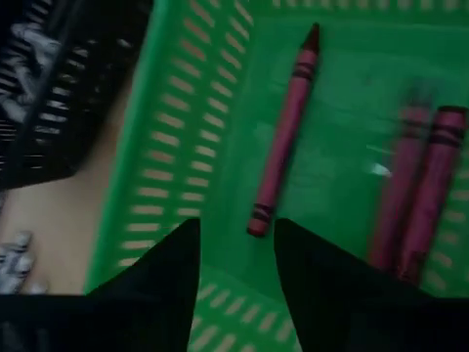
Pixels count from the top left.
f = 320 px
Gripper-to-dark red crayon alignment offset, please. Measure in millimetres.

right: 19, then up: 26

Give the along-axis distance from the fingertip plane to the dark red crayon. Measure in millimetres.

34

